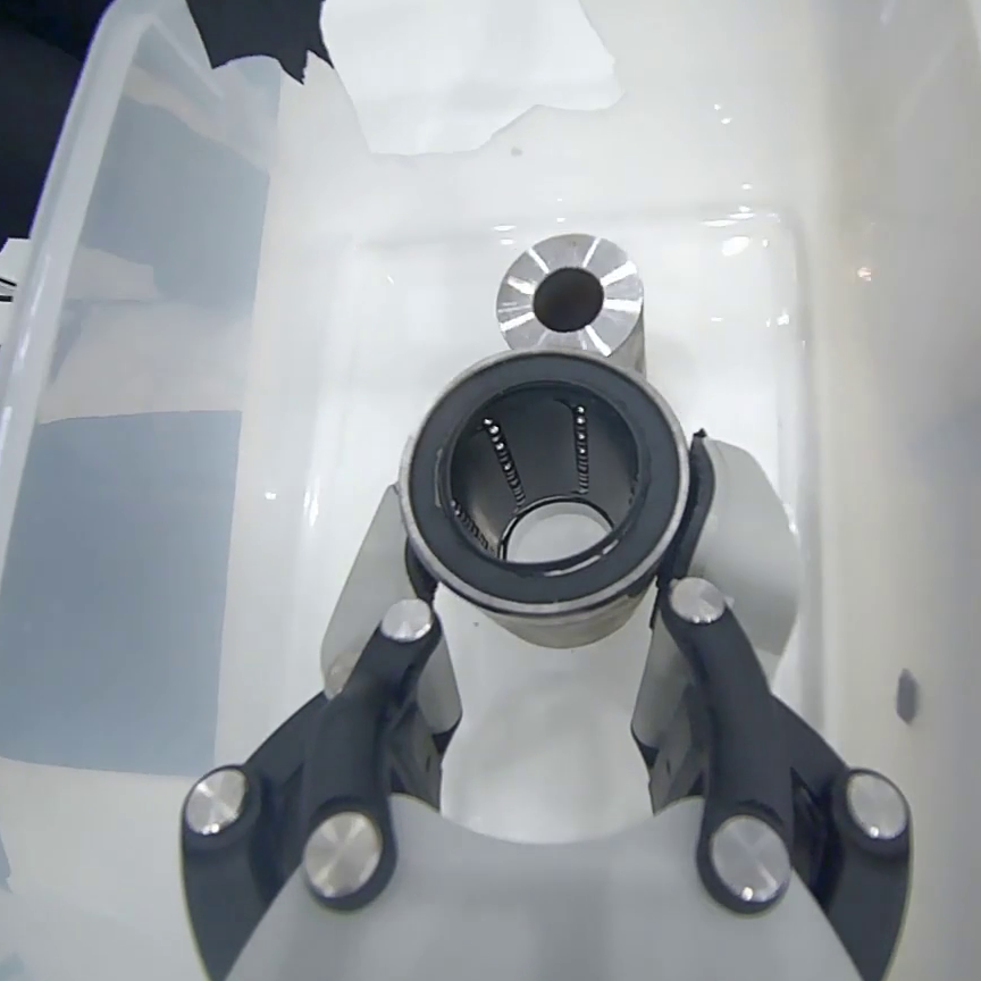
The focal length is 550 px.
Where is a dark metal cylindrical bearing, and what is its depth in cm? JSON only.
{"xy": [576, 439], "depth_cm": 12.1}
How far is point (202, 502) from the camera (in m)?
0.181
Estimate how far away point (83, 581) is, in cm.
12.5
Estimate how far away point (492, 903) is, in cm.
5.4
